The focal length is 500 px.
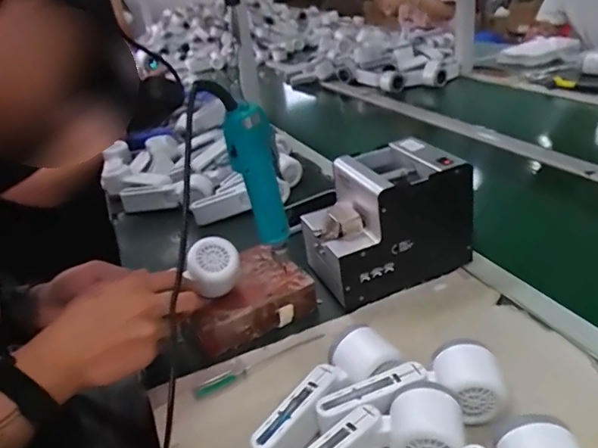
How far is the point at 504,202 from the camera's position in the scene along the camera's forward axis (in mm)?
1548

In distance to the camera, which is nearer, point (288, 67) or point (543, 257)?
point (543, 257)

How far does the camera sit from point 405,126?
1.537m

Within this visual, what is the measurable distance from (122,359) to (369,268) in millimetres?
280

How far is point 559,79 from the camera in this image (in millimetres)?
1166

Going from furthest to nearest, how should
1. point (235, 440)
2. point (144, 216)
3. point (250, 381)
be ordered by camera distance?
point (144, 216), point (250, 381), point (235, 440)

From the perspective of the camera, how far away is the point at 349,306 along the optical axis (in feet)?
1.918

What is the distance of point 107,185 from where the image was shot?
0.952m

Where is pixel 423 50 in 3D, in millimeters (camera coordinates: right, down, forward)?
(356, -496, 1437)

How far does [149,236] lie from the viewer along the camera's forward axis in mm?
871

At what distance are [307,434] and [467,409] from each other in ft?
0.453

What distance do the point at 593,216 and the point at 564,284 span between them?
0.209 m

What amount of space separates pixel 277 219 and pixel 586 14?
4.948 feet

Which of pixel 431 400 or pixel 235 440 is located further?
pixel 235 440

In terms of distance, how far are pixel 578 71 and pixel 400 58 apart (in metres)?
0.441

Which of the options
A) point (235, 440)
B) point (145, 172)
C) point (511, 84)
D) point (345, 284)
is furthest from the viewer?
point (511, 84)

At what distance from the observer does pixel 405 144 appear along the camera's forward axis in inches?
24.69

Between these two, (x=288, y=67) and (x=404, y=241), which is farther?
(x=288, y=67)

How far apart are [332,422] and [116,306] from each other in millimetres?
212

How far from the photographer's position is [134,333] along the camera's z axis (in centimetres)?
44.9

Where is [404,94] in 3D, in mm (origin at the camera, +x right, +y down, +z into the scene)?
(283, -345, 1347)

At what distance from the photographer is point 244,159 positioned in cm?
48.3

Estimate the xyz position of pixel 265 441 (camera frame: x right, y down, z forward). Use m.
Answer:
(-0.027, 0.176, 0.406)
